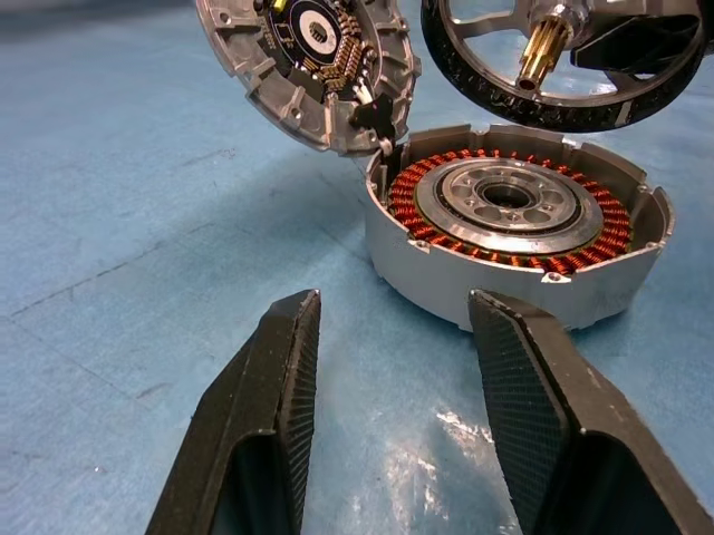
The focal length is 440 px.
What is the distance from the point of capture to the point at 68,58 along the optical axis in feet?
1.17

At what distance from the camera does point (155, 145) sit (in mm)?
229

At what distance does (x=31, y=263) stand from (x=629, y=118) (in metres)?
0.21

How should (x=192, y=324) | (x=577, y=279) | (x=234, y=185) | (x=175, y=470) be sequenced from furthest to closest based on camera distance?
(x=234, y=185)
(x=192, y=324)
(x=577, y=279)
(x=175, y=470)

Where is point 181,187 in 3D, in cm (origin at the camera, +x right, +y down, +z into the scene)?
(-8.0, -3.7, 19.7)

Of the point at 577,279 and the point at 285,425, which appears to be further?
the point at 577,279

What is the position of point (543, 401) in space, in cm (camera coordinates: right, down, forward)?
(2.9, 2.1, 6.7)

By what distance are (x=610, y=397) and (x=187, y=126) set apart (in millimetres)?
250

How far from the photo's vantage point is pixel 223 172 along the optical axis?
20.9 centimetres

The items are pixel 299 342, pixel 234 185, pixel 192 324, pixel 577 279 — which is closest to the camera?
pixel 299 342

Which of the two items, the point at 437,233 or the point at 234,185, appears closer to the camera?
the point at 437,233

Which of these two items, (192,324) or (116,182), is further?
(116,182)

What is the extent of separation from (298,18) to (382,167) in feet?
0.19

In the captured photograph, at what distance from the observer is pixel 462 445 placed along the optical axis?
10.7 cm

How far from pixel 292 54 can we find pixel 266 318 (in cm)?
9.7

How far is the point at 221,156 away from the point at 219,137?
2.4cm

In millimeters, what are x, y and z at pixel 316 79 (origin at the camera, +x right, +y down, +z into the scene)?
(-14, -66, 151)

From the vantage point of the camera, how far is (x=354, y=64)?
16.4cm

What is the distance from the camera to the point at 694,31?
12.0 centimetres

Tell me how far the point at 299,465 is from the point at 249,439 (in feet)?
0.08

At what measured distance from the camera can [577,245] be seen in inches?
5.05

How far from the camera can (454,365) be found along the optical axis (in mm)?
126

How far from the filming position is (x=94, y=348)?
126 millimetres
